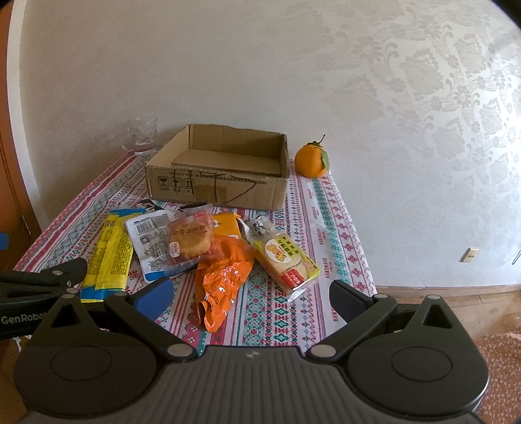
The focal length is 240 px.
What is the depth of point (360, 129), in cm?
57.5
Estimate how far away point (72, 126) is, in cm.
59.4
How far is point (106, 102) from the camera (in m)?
0.558
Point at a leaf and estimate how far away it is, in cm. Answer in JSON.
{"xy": [324, 153], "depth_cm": 54.4}
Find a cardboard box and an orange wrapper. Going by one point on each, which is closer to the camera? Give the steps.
Cardboard box: at (221, 165), depth ≈ 55.6 cm
Orange wrapper: at (219, 279), depth ≈ 27.7 cm
Compare the depths: 27.7 < 55.6
Closer to the camera: orange wrapper
